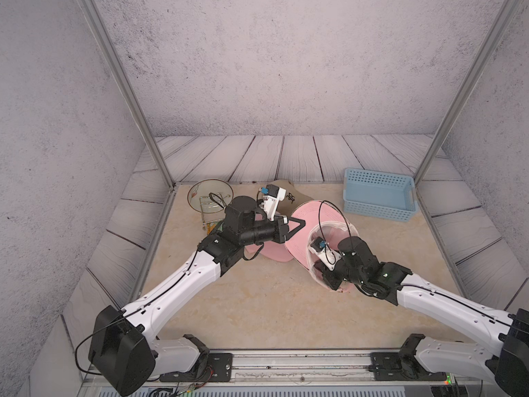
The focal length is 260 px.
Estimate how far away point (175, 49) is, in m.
0.84
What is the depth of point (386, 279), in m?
0.57
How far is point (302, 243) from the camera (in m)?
0.70
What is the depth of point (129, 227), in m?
0.94
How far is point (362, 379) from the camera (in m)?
0.74
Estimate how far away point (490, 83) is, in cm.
82.9
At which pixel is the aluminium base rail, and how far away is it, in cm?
(218, 373), 73.2 cm
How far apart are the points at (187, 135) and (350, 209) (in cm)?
74.5
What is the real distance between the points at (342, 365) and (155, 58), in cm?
112.4
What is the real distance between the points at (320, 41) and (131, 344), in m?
0.91
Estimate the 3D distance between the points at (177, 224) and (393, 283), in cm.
86.3
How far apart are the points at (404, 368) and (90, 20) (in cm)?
128.3
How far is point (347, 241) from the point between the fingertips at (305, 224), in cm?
12.2
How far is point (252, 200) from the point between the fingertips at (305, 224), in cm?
18.5
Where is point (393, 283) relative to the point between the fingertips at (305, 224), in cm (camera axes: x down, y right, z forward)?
11.4, 17.3, -15.1
